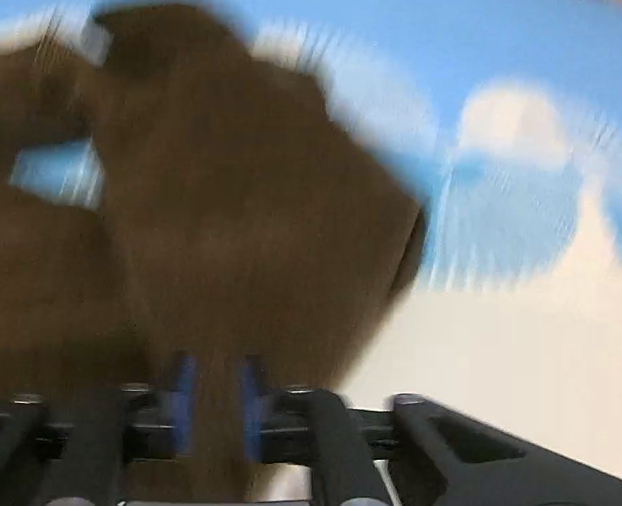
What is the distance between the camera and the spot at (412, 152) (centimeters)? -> about 44.5 centimeters
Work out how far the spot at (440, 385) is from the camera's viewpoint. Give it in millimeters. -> about 304 millimeters
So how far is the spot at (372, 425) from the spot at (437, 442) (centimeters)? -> about 1.5 centimeters
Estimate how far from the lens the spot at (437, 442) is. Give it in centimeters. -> about 7.8 centimeters
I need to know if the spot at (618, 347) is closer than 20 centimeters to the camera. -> nope
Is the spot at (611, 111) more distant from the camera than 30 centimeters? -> yep
